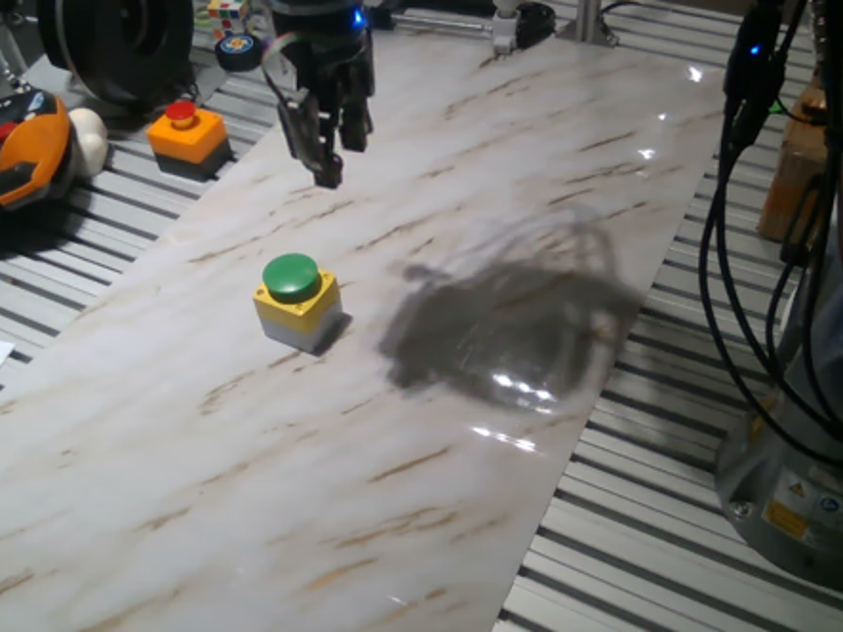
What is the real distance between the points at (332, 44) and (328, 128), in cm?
7.8
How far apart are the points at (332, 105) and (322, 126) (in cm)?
2.1
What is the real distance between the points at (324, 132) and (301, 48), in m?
0.079
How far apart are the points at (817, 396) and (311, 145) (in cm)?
46.5
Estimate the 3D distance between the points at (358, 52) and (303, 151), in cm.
9.7
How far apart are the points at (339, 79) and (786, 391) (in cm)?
46.7
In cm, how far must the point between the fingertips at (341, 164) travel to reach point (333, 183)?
4.0
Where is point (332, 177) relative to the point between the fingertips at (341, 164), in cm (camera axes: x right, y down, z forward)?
-0.4, 2.0, -3.8
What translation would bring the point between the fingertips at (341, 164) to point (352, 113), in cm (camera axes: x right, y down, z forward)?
1.2, -4.8, -0.5
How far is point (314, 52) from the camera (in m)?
0.721
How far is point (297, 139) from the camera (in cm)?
75.4
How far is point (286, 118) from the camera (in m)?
0.740
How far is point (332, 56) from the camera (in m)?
0.726
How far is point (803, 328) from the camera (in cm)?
71.6
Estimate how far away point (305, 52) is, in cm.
72.3
